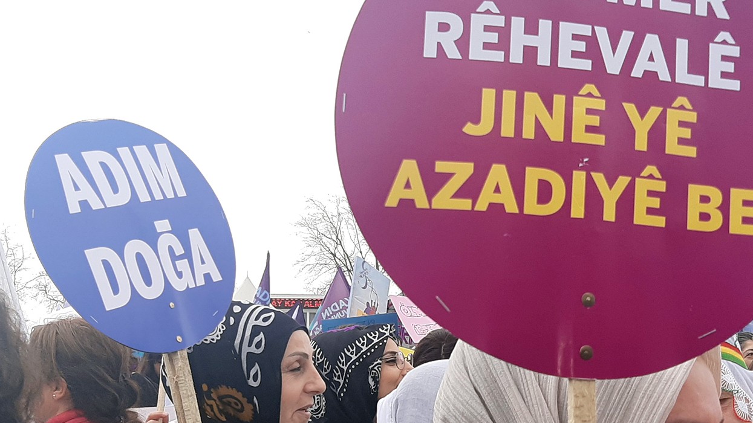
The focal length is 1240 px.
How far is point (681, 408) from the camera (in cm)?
135.4
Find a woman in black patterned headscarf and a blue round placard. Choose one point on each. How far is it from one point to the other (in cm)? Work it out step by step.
Woman in black patterned headscarf: at (352, 417), depth ~ 248.2 cm
Blue round placard: at (131, 233), depth ~ 172.7 cm
Difference in the image plane ~ 45.8 cm
Depth difference = 248.2 - 172.7 = 75.5 cm
Distance = sqrt(difference in the image plane**2 + depth difference**2) = sqrt(45.8**2 + 75.5**2) = 88.3 cm
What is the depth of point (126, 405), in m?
2.39
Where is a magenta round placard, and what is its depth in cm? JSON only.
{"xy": [583, 127], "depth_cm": 115.8}
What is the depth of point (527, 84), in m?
1.16
